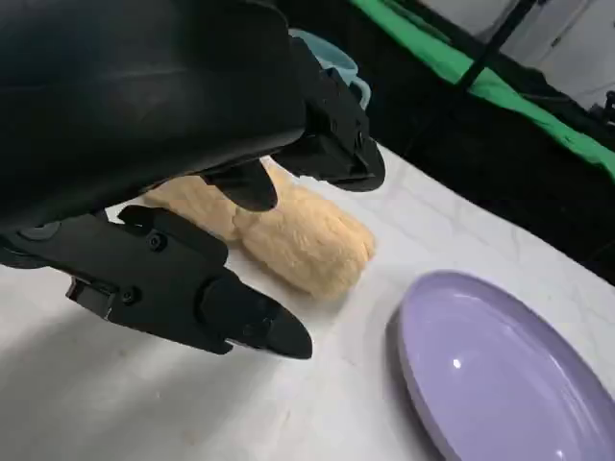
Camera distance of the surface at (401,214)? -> 0.422 m
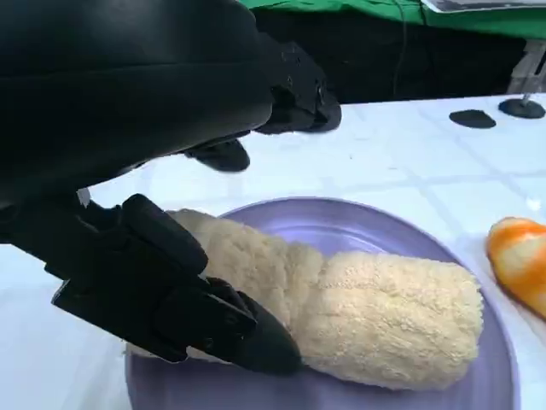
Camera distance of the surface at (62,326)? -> 0.211 m
